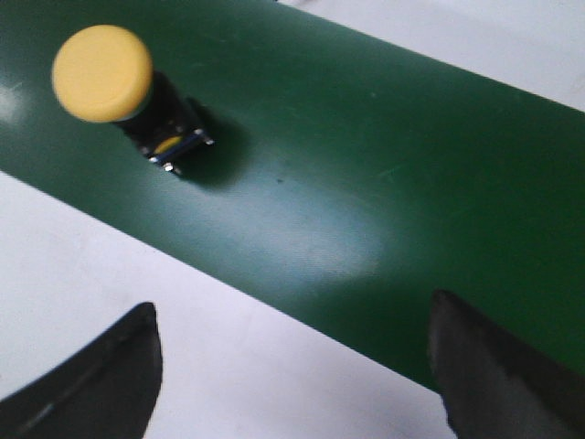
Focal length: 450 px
Question: Is the distance from the camera to the yellow button at [101, 74] smaller than the distance from the camera to the spot at pixel [296, 294]?
A) No
B) Yes
Answer: B)

Question: Roughly how far is the spot at pixel [36, 61] from the yellow button at [101, 74] in the actual scene?
A) 2.5 inches
B) 5.2 inches
C) 10.9 inches
Answer: B)

Question: Tell me if the spot at pixel [36, 61] is nearer to the camera than 6 inches.
A) Yes
B) No
Answer: B)

Question: Range to the spot at pixel [375, 283]?
A) 16.8 inches
B) 11.9 inches
C) 8.4 inches
Answer: C)

Question: Of the two, the spot at pixel [148, 15] and the spot at pixel [35, 288], which one is farther back?
A) the spot at pixel [35, 288]
B) the spot at pixel [148, 15]
Answer: A)

Question: Depth reading at the spot at pixel [380, 111]?
A) 9.0 inches
B) 5.5 inches
Answer: A)

Question: camera to the spot at pixel [460, 244] distance pls
A) 5.9 inches
B) 8.3 inches
Answer: B)

